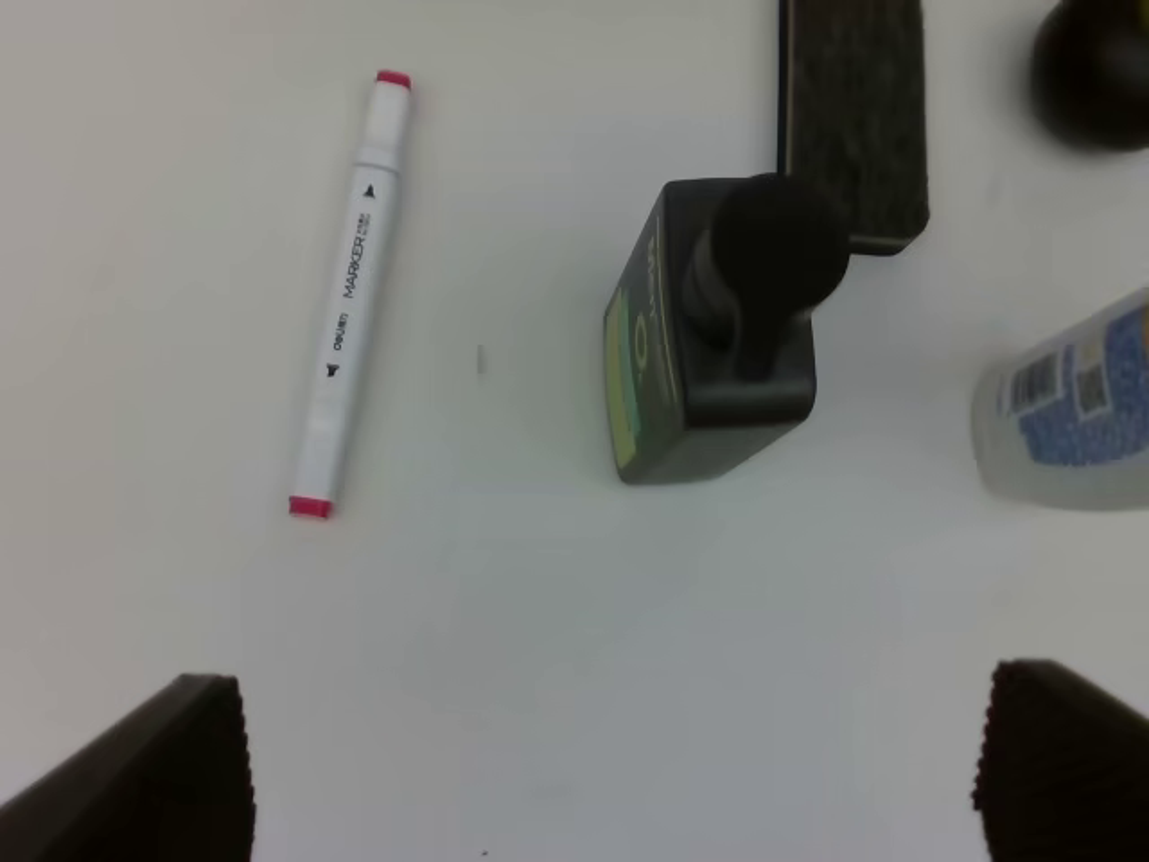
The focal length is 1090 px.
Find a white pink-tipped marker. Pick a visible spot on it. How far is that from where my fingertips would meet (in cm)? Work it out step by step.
Where the fingertips would meet: pixel (615, 703), depth ≈ 12.4 cm
White pink-tipped marker: pixel (349, 295), depth ≈ 35.1 cm
Forward = object depth - fingertip depth = 35.1 - 12.4 = 22.7 cm
Right of the fingertips ≈ -7.9 cm
Down from the fingertips ≈ -7.6 cm
Total distance = √(forward² + right² + down²) = √(22.7² + (-7.9)² + (-7.6)²) = 25.2 cm
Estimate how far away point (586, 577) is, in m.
0.352
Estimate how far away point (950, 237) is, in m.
0.397
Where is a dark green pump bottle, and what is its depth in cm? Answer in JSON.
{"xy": [719, 333], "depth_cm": 25.5}
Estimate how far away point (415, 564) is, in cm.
34.5
